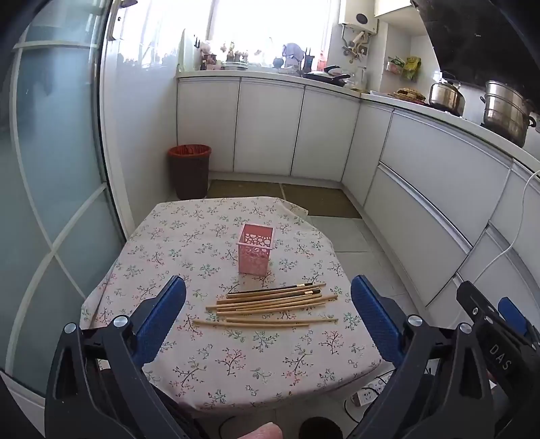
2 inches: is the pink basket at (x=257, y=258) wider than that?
yes

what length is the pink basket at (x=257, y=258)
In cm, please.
12.0

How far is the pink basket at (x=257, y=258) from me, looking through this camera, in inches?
18.2

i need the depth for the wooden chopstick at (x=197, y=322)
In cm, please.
37.0

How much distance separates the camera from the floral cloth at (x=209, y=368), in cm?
29.5

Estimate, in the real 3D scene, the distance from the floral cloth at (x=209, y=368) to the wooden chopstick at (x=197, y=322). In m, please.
0.102

